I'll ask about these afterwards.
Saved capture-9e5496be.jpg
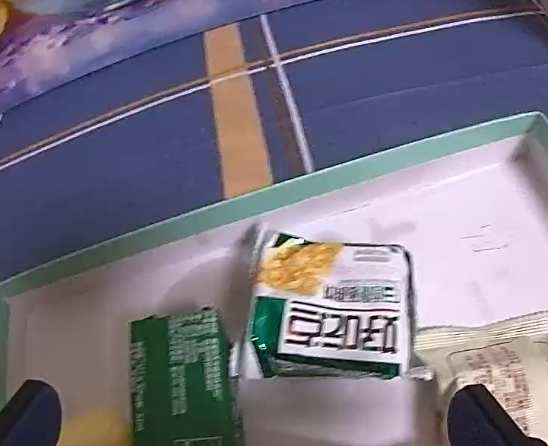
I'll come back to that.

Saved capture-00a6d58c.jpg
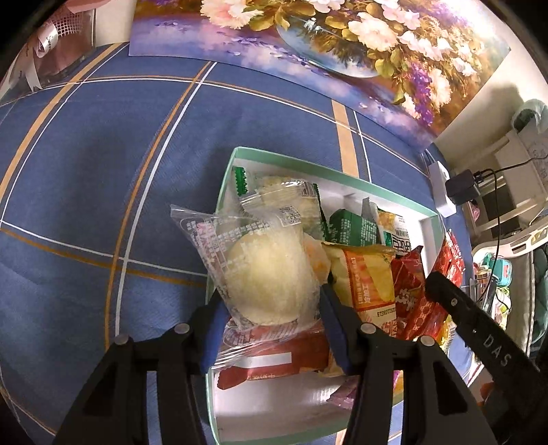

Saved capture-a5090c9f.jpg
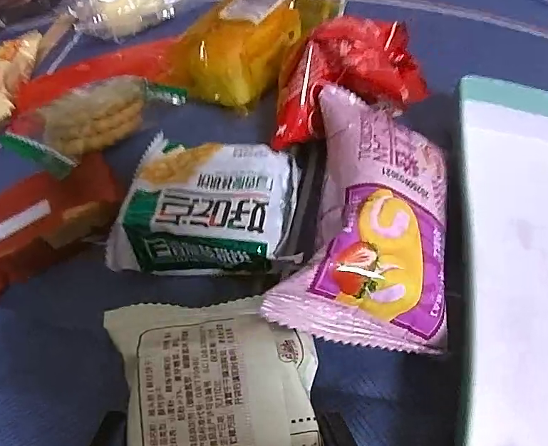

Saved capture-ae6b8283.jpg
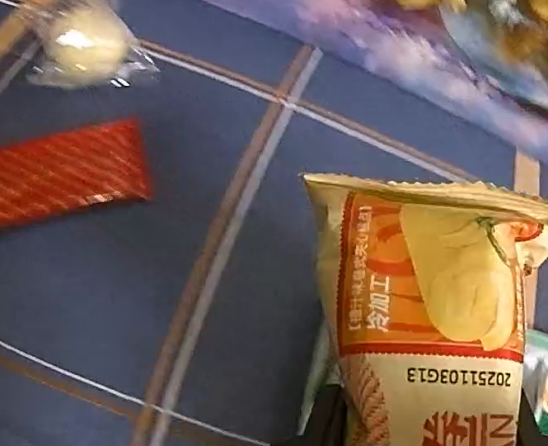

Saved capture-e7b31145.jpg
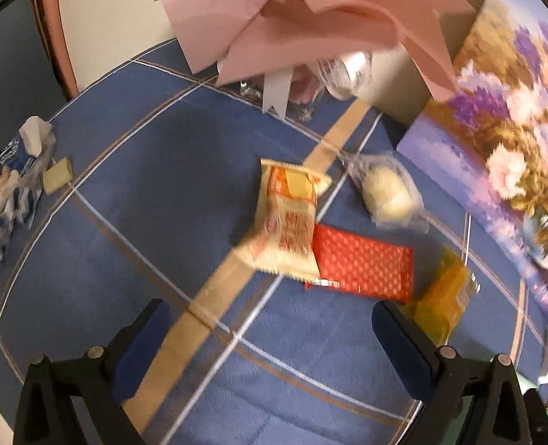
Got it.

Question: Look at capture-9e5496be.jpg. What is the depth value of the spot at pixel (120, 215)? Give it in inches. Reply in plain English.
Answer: 10.1 inches or so.

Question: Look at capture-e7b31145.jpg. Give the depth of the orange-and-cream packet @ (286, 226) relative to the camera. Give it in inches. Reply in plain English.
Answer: I'd say 7.0 inches.

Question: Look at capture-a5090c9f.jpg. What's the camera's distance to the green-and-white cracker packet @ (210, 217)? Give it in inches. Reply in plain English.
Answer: I'd say 6.2 inches.

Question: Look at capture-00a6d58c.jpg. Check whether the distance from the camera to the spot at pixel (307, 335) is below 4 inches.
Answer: no

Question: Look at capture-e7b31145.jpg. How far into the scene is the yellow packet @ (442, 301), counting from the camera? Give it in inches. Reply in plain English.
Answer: Somewhere near 6.6 inches.

